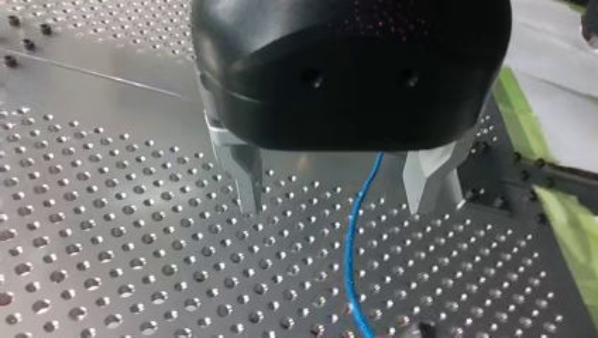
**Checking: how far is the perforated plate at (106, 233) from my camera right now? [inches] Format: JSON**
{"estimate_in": 11.3}

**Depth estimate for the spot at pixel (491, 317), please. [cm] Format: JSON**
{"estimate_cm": 31.7}

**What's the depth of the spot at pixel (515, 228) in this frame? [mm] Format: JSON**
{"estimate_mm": 393}

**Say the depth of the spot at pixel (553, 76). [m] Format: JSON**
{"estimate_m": 0.661}

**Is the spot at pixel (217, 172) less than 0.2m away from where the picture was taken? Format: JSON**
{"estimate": false}

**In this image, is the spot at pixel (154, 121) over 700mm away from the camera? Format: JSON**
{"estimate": false}

